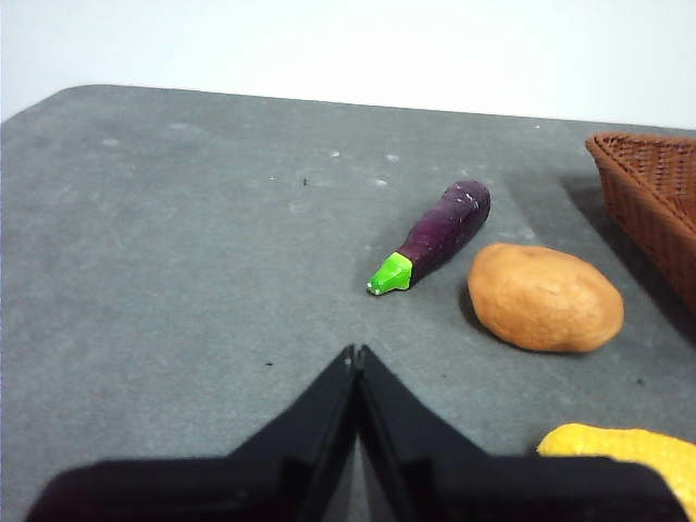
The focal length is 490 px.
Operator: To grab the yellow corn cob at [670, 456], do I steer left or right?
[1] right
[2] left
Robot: 1
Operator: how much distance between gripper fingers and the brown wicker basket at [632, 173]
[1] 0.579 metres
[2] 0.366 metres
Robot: 2
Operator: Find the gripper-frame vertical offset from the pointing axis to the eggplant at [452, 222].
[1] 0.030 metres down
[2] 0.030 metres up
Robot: 1
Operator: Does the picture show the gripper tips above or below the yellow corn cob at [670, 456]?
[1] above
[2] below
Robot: 1
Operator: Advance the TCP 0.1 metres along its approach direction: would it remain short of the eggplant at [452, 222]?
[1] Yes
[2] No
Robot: 1
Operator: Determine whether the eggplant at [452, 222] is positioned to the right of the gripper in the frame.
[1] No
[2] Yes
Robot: 2
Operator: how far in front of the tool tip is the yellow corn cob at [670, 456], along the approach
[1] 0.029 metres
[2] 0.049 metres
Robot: 2
